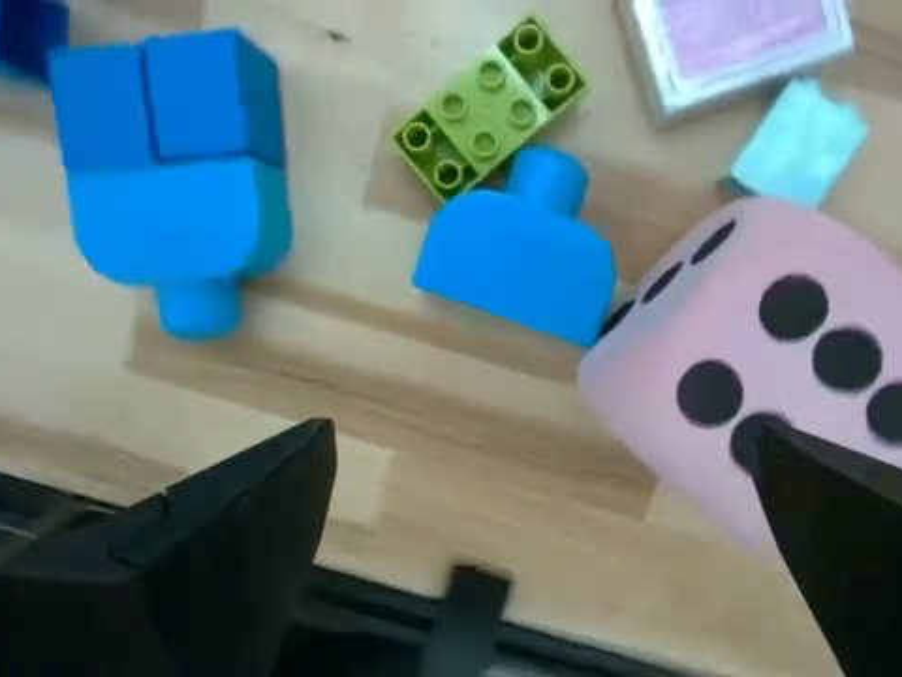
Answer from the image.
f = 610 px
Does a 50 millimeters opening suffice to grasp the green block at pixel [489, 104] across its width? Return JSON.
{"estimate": true}
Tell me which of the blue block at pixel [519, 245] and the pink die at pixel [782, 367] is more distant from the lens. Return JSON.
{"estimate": "blue block"}
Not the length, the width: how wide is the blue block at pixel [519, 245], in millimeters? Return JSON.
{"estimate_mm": 57}
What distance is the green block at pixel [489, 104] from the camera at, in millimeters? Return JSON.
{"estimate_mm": 203}
